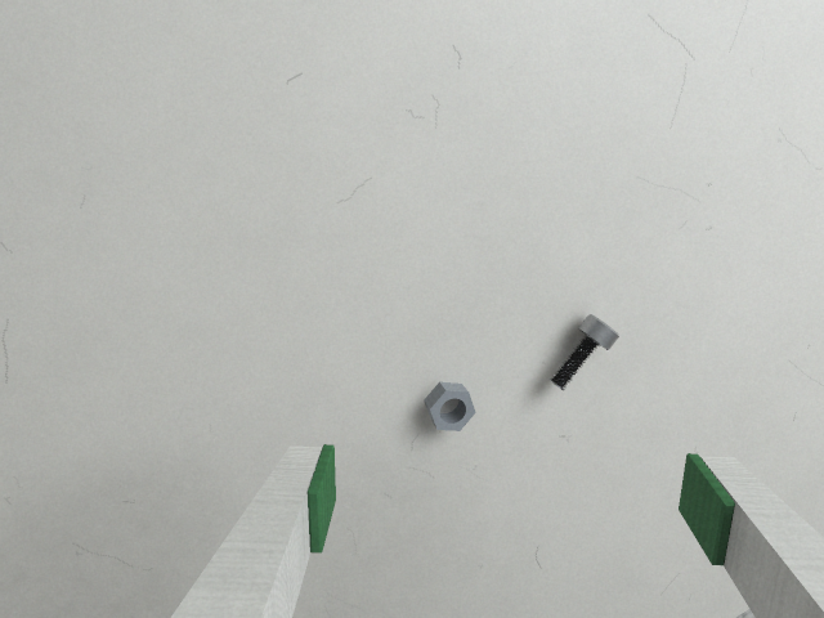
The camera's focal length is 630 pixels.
(1) What's the left-right, up-down, front-back correction to get the jaws on the bolt located at 592,337? Answer in a sentence.
Solution: Go 3.2cm right, 1.0cm up and 6.1cm forward.
(2) What is the separation between the fingertips and pixel 377,110? Tell me briefly.
Solution: 9.7cm away.
(3) The gripper must shift which way to line up with pixel 780,12, left or right? Tell me briefly.
Solution: Right!
(4) What's the move from fingertips to pixel 622,318, per gripper axis? Answer in a sentence.
Solution: It's 4.4cm right, 1.2cm up and 7.6cm forward.
